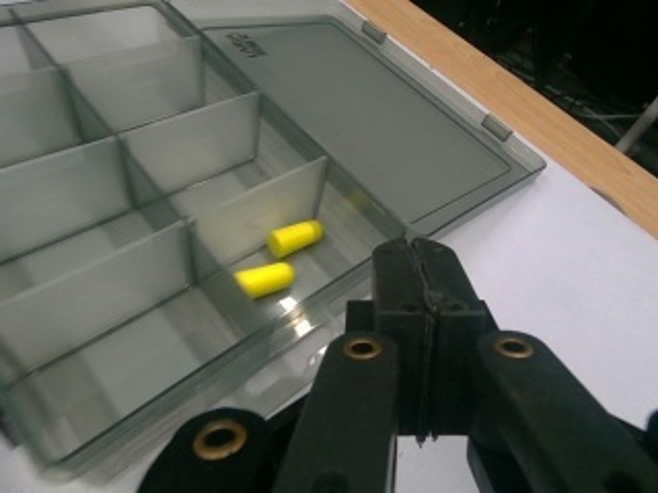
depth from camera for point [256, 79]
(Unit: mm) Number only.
264
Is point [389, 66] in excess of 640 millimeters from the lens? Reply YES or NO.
NO
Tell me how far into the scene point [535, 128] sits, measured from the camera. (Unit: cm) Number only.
33.6
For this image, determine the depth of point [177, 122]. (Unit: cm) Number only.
18.8
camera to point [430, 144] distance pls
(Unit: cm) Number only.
26.2
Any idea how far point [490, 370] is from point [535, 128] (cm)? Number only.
32.6
